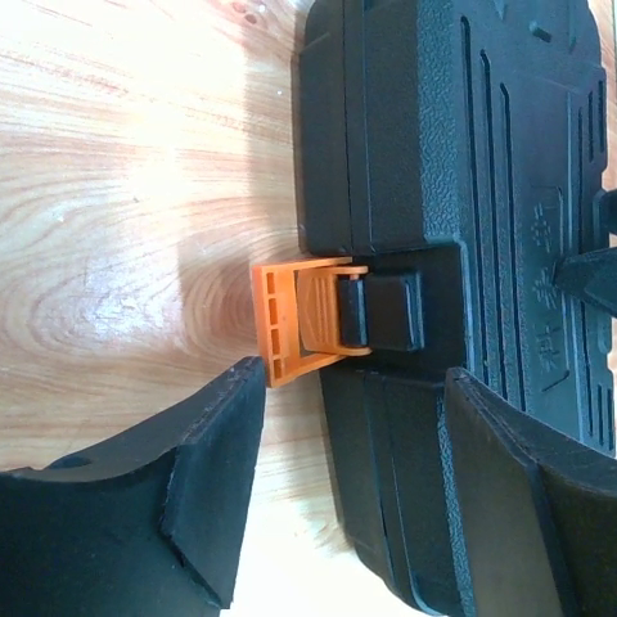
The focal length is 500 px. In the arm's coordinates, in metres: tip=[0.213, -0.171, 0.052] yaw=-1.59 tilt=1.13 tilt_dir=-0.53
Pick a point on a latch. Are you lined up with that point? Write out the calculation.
Latch: at (279, 321)
Where the gripper would land if it went straight down: (317, 371)
Offset right in the image ≈ -0.015 m
Offset up in the image ≈ 0.016 m
Image right, in the arm's axes = (cos(yaw), sin(yaw)) = (cos(-1.59), sin(-1.59)) = (-0.019, -1.000)
Image up, in the arm's axes = (-sin(yaw), cos(yaw)) = (1.000, -0.019)
Move = offset right × image right + offset up × image up = -0.015 × (-0.019, -1.000) + 0.016 × (1.000, -0.019) = (0.016, 0.015) m
New position = tip + move = (0.213, -0.171) + (0.016, 0.015) = (0.229, -0.156) m
Distance to move = √(0.016² + 0.015²) = 0.022 m
Lined up (within 0.02 m)? 0.022 ≥ 0.02, so no
